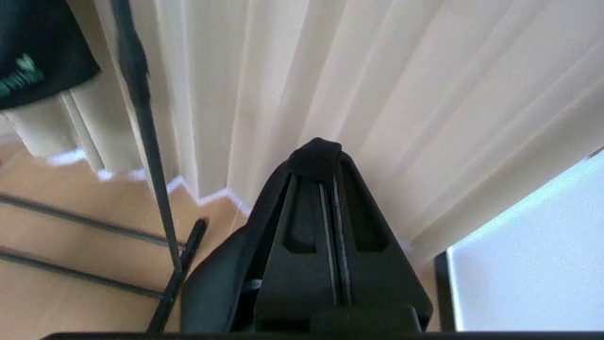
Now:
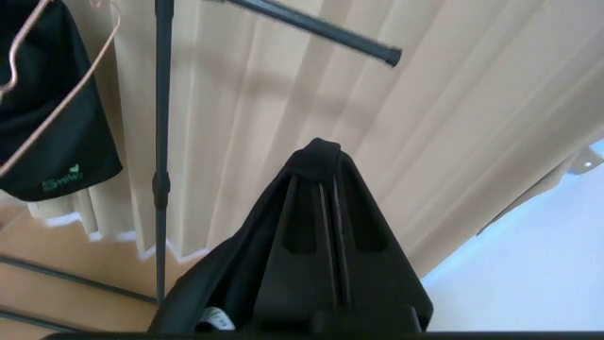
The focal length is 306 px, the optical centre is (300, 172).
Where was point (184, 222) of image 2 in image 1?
[198, 155]
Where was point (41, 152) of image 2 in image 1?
out of view
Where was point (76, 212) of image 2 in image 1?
[80, 150]
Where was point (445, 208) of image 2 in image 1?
[550, 121]
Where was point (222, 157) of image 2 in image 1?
[237, 59]
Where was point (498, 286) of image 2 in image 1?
out of view
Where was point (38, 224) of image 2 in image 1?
[40, 162]
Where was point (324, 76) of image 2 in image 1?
out of view
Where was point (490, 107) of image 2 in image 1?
out of view
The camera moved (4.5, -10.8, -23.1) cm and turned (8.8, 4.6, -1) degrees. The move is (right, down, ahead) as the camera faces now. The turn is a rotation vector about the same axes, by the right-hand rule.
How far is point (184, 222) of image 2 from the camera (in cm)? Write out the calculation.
Same point in image 1: (198, 155)
Lens distortion: small
Corrected for the turn = (198, 155) rotated by (-8.8, -4.6, 1) degrees = (169, 200)
Shift in y = 200 - 222 = -22 px
Pixels from centre = 200 - 172 = 28 px
Depth = (focal length * move down - pixels from centre * move ahead) / shift = (306 * (-10.8) - 28 * (-23.1)) / (-22) = (-3304.8 - (-646.8)) / (-22) = -2658 / (-22) = 120.8 cm
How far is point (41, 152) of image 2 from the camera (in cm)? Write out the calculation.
Same point in image 1: out of view, so can't triangulate
Depth ≈ 64.8 cm
